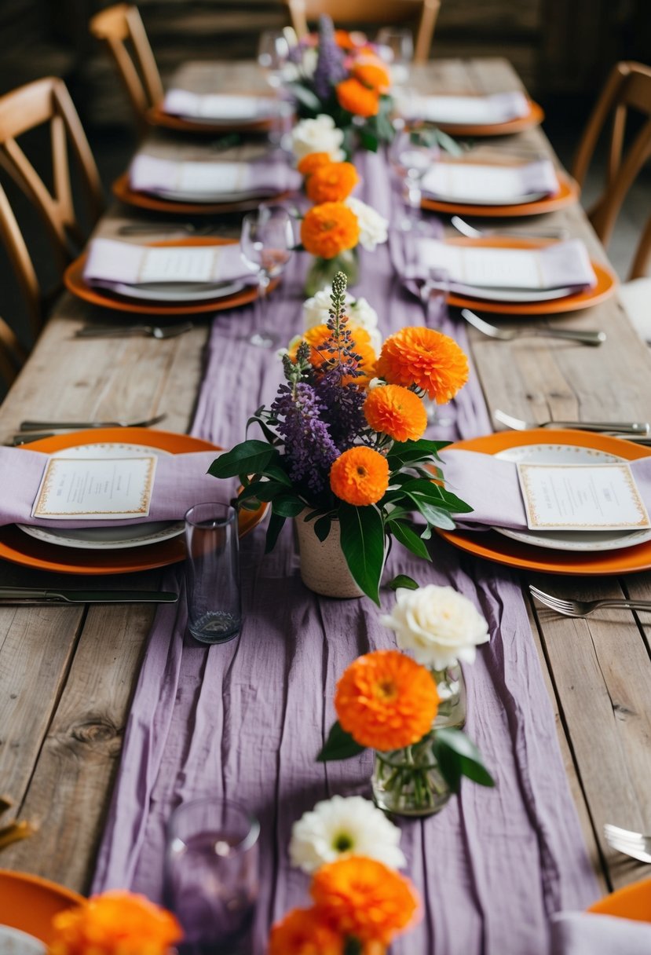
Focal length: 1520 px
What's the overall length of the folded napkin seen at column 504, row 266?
Approx. 0.27 metres
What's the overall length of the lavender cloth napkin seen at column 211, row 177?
Approx. 0.30 metres
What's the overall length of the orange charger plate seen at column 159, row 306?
Approx. 0.31 metres
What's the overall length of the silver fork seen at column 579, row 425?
Approx. 0.19 metres
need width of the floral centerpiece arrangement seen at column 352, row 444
Approx. 0.25 metres
